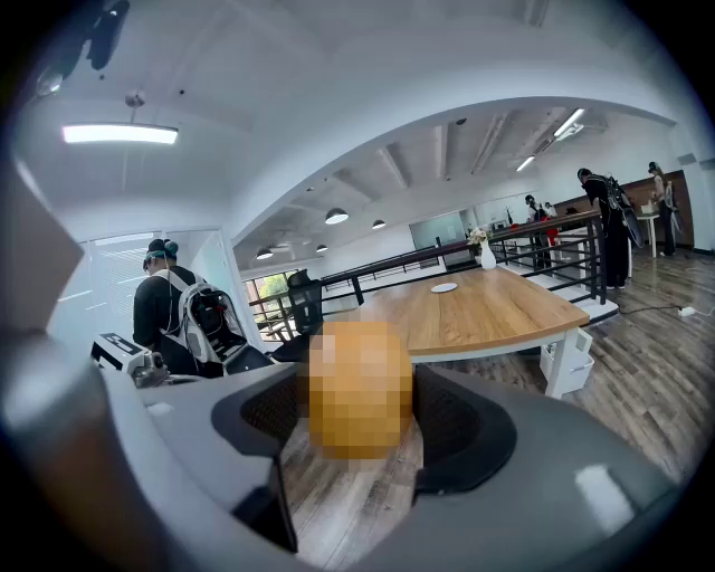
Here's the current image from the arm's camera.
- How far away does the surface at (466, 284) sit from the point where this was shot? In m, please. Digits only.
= 0.90
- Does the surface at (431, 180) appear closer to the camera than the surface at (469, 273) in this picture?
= No.
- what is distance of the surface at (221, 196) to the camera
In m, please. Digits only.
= 2.35
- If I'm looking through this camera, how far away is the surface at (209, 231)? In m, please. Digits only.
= 2.20
